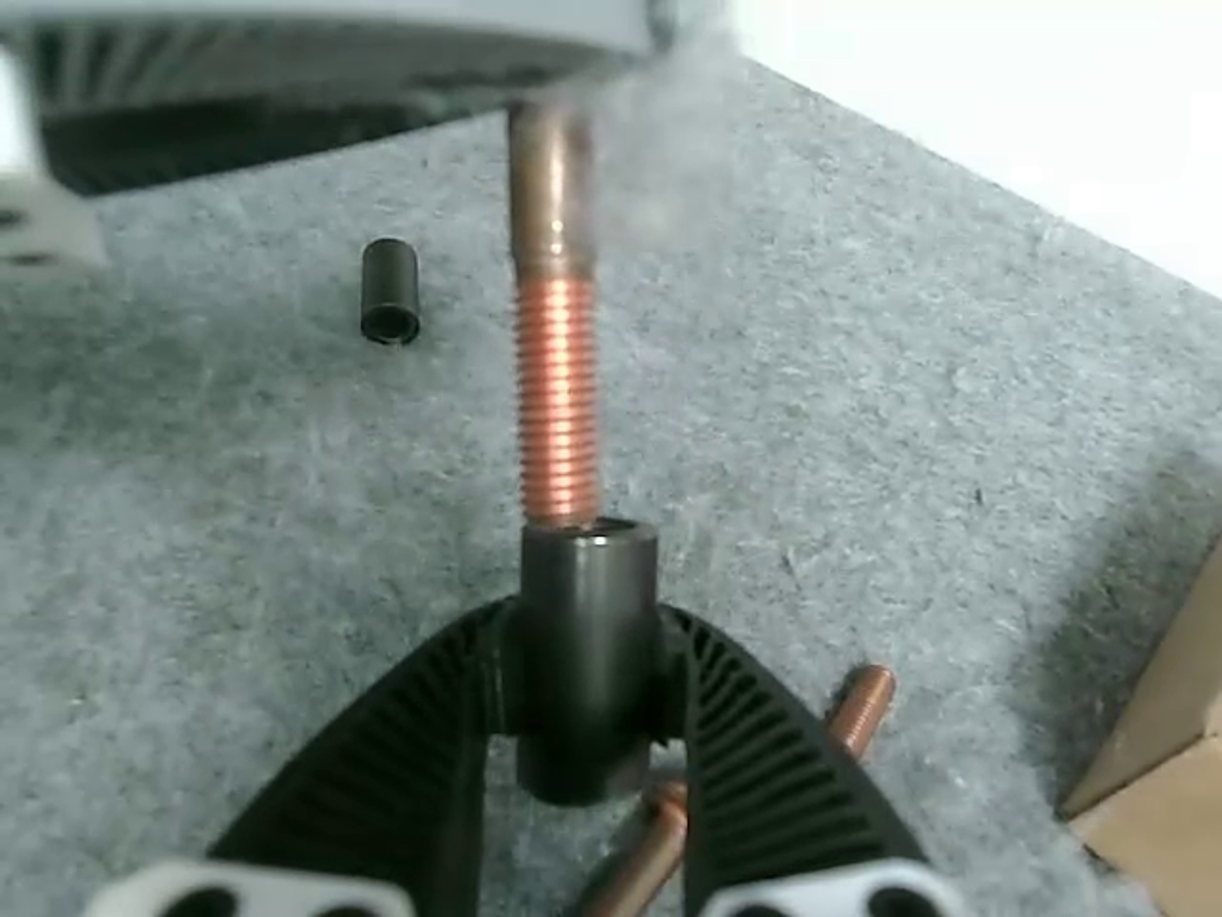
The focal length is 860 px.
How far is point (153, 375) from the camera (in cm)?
24.3
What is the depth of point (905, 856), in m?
0.081
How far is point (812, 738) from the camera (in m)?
0.098
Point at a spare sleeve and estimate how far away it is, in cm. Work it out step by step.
Location: (392, 291)
Edge pixels: (361, 291), (419, 291)
Span in the image = 419 − 361 = 58 px
Real span ≈ 1.7 cm
Depth = focal length × real span ÷ span in the image = 860 × 1.7 ÷ 58 = 25.2 cm
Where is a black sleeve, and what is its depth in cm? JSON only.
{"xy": [589, 631], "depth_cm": 11.3}
